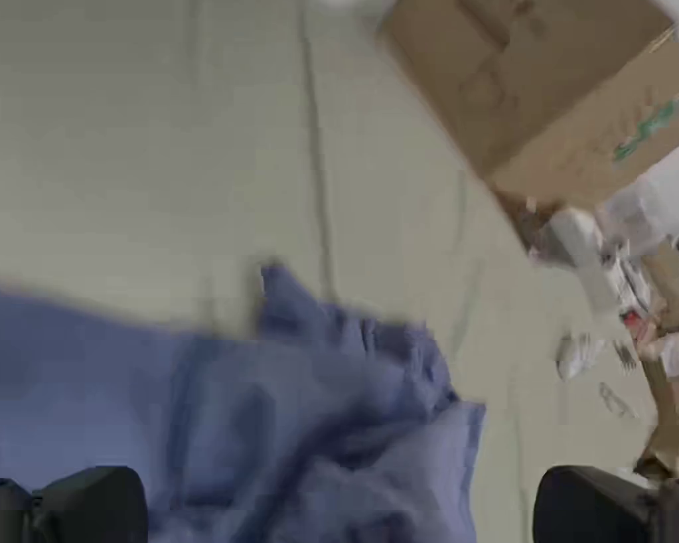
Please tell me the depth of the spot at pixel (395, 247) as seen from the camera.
Roughly 41.8 cm.

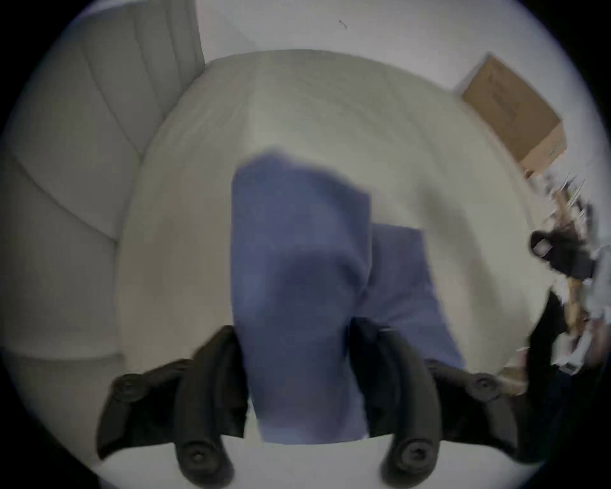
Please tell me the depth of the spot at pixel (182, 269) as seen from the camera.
Roughly 17.7 cm.

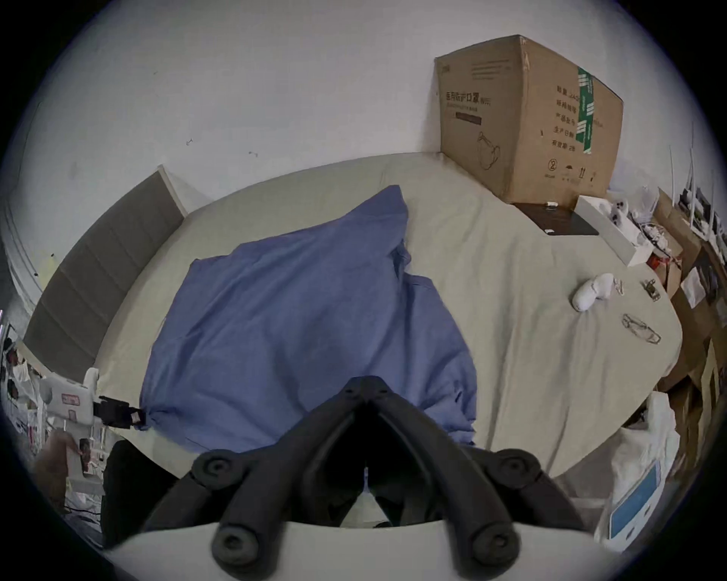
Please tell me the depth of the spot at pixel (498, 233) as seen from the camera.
Roughly 40.8 cm.

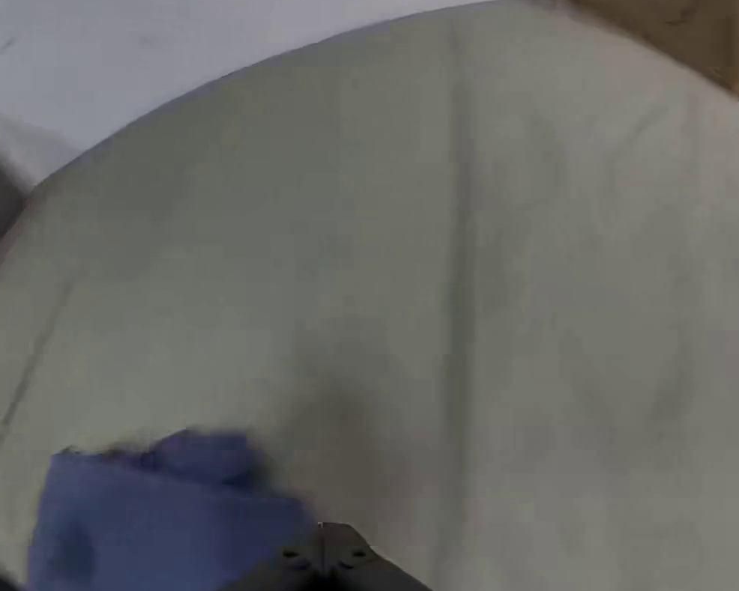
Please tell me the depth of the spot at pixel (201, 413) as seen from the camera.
Roughly 28.2 cm.

